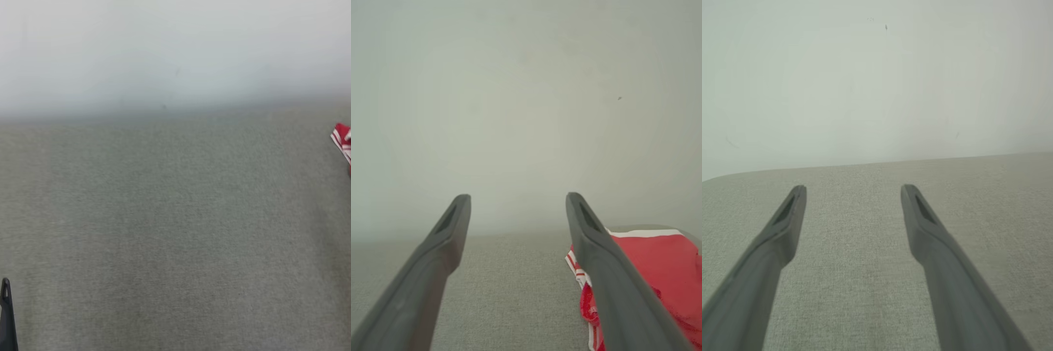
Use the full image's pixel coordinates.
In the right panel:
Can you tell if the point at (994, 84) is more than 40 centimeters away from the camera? Yes.
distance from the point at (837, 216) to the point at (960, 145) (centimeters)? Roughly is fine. 46 centimeters.
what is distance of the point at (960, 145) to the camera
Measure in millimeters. 654 millimeters.
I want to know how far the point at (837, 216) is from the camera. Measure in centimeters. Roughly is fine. 31 centimeters.
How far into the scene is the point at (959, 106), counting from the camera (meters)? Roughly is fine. 0.61 meters.
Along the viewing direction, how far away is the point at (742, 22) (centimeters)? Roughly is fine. 48 centimeters.
